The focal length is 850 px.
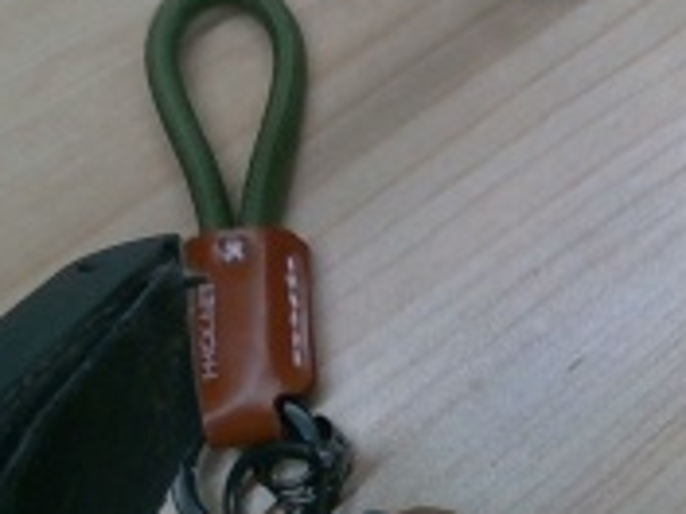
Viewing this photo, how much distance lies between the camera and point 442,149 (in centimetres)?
17.2

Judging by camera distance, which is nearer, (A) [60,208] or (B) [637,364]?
(B) [637,364]

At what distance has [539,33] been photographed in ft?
0.582

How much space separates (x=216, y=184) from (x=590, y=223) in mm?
74

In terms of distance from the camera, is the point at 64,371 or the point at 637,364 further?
the point at 637,364

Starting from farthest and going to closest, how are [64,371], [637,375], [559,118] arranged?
[559,118] → [637,375] → [64,371]

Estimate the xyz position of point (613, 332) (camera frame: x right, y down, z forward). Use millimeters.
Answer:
(51, 14, 152)

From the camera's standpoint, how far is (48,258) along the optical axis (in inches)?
7.13

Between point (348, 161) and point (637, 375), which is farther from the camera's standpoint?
point (348, 161)

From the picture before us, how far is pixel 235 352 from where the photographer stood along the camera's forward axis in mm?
154

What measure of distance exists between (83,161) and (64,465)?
12.5 cm

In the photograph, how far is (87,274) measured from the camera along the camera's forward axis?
0.086 m

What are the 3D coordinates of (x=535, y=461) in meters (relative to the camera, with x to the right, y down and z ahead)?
(0.034, 0.036, 0.148)

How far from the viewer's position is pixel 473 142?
6.76 inches

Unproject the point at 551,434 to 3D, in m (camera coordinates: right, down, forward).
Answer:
(0.038, 0.032, 0.149)

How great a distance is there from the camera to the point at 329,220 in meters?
0.172

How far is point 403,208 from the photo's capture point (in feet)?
0.557

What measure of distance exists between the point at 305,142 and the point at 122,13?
57 mm

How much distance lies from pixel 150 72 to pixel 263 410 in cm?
7.7

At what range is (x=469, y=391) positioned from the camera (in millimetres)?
155

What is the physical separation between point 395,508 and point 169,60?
4.02 inches

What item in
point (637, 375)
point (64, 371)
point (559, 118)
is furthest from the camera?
point (559, 118)

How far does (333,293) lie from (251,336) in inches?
0.79
